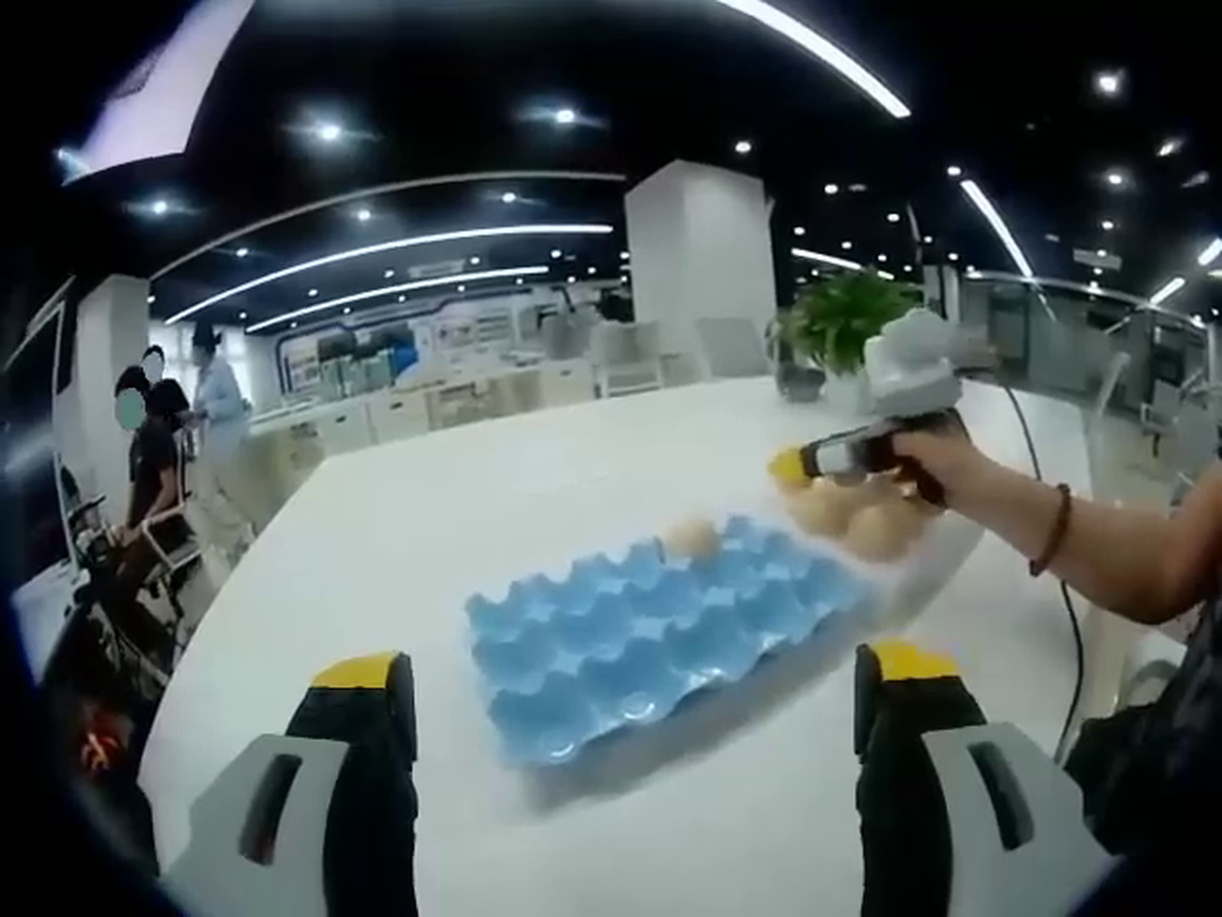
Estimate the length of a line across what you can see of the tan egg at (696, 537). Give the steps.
True span: about 4.2 cm
Endpoints: (661, 537), (718, 537)
Apparent span = 718 - 661 = 57 px
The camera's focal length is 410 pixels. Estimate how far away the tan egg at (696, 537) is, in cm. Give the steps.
Depth = focal length * true span / apparent span = 410 * 4.2 / 57 = 30.2 cm
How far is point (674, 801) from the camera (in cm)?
13.9
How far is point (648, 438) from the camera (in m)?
0.727
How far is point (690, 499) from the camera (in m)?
0.469
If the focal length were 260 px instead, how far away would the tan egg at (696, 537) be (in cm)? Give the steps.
Depth = focal length * true span / apparent span = 260 * 4.2 / 57 = 19.2 cm
